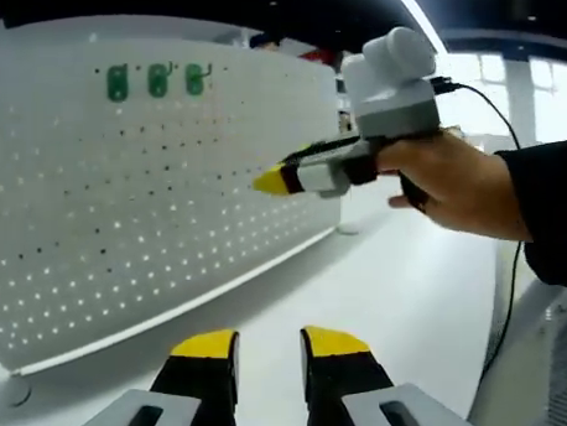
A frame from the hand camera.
**Question:** what is distance of the point at (394, 48) to the camera
Give it in m. No need to be exact. Digits only.
**Answer:** 0.13

**Question:** Guess how far the white pegboard at (113, 213) is from the lens. Give it in m. No need to be exact. Digits only.
**Answer:** 0.26

**Question:** Give the depth of the white table at (398, 287) relative to the camera. Give it in m. No need to be exact. Digits only.
**Answer:** 0.37

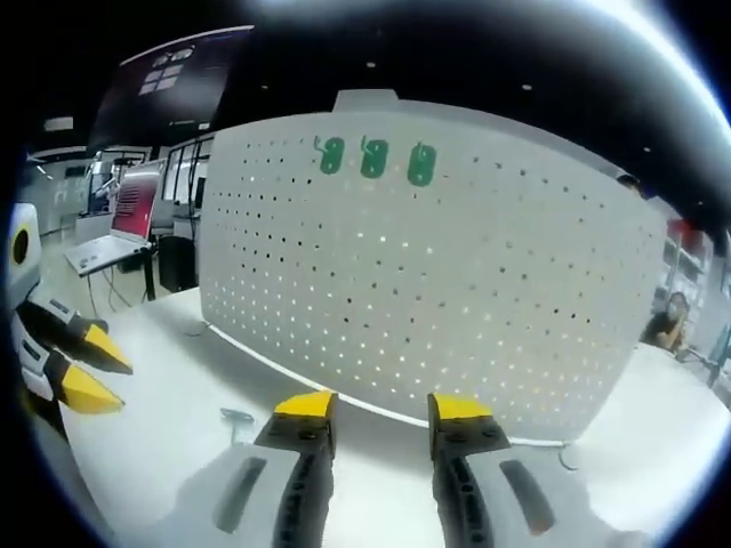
**Question:** what is distance of the point at (235, 151) to the camera
Give it in m. No need to be exact. Digits only.
**Answer:** 0.29

**Question:** Guess how far the point at (521, 164) is from the lens. Give it in m. No need to be exact. Digits only.
**Answer:** 0.19

**Question:** Give the depth of the point at (366, 459) relative to the camera. Give it in m. No need to be exact. Digits only.
**Answer:** 0.22

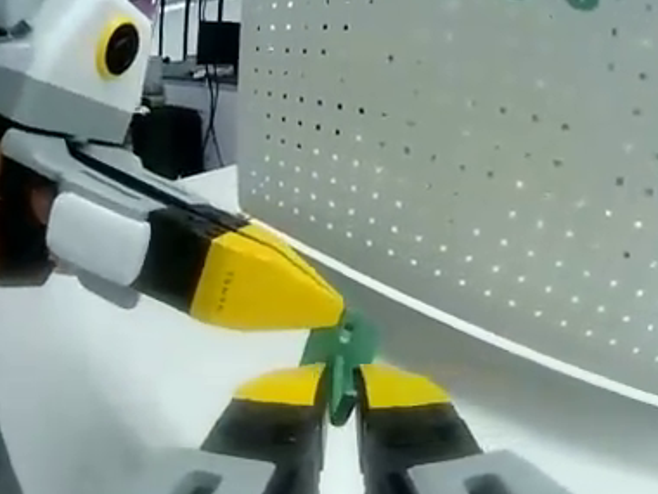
**Question:** what is distance of the small green hook at (341, 354) to the camera
Give it in m. No need to be exact. Digits only.
**Answer:** 0.11

**Question:** Guess how far the white mounting pegboard at (541, 167) is from the lens. Give it in m. No need to be exact. Digits only.
**Answer:** 0.24

**Question:** Give the depth of the point at (430, 201) relative to the camera. Give it in m. No need to be exact. Digits only.
**Answer:** 0.31

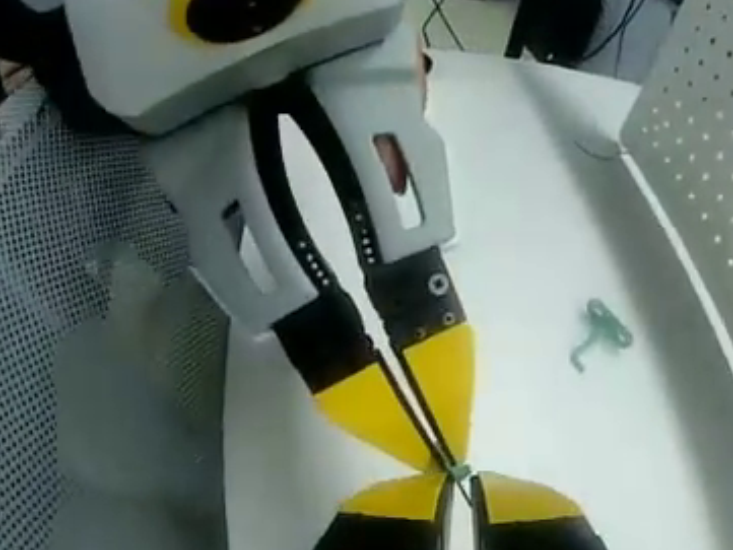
**Question:** what is distance of the spare green hook at (597, 335) to the camera
Give it in m. No need to be exact. Digits only.
**Answer:** 0.27

**Question:** Guess how far the point at (543, 473) is from the lens. Give it in m. No need to be exact. Digits only.
**Answer:** 0.21

**Question:** Give the depth of the point at (242, 390) relative to the camera. Give it in m. No need to be exact. Digits only.
**Answer:** 0.24

